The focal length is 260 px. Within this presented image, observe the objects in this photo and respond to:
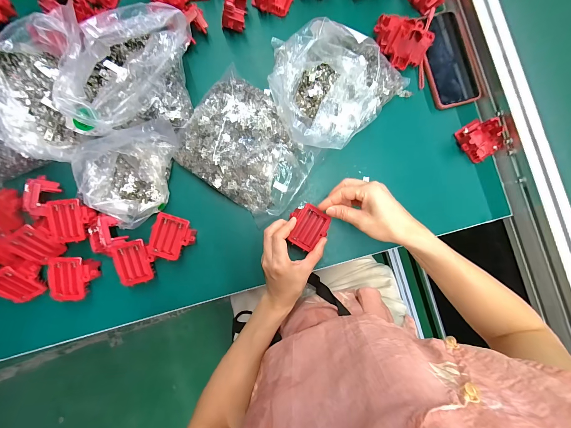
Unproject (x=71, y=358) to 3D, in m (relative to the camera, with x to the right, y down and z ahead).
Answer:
(-0.944, 0.638, 1.127)

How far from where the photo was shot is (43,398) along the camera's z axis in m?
1.116

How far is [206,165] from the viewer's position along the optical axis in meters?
0.402

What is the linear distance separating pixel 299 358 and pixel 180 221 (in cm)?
25.8

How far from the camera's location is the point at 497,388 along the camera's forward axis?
237 millimetres

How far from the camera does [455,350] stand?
0.293 metres

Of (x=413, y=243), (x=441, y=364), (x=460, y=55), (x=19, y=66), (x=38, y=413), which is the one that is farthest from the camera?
(x=38, y=413)

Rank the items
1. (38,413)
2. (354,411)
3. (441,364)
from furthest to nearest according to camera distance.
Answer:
(38,413), (441,364), (354,411)

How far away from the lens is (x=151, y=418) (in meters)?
1.162

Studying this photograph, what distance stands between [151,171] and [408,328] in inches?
20.51

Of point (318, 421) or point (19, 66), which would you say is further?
point (19, 66)

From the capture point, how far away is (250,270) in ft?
1.554

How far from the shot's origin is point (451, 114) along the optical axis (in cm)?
45.1

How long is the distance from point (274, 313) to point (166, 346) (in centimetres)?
105.2

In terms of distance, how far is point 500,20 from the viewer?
417mm

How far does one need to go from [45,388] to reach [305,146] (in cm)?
155.3

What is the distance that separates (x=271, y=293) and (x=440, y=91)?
448 millimetres

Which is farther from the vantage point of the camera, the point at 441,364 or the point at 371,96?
the point at 371,96

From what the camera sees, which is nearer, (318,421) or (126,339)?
(318,421)

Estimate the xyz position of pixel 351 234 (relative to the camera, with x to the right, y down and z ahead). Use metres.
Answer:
(0.115, 0.035, 0.441)

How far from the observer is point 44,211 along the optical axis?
39.0 centimetres

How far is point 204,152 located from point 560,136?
146.9 cm

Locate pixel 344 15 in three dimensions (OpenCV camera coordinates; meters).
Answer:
(0.106, -0.353, 0.455)
